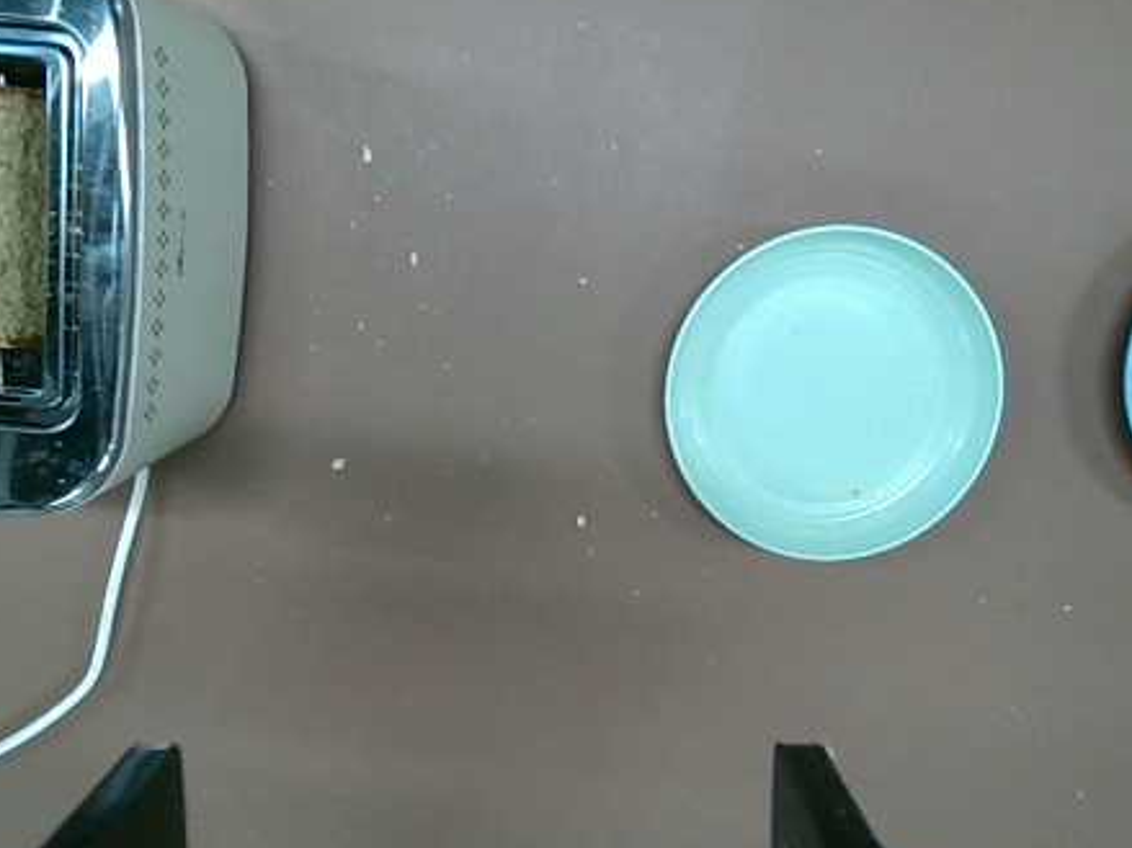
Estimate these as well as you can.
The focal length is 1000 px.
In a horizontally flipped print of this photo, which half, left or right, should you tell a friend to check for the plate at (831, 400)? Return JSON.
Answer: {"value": "left"}
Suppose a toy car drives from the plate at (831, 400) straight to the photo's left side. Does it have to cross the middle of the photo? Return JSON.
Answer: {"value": "yes"}
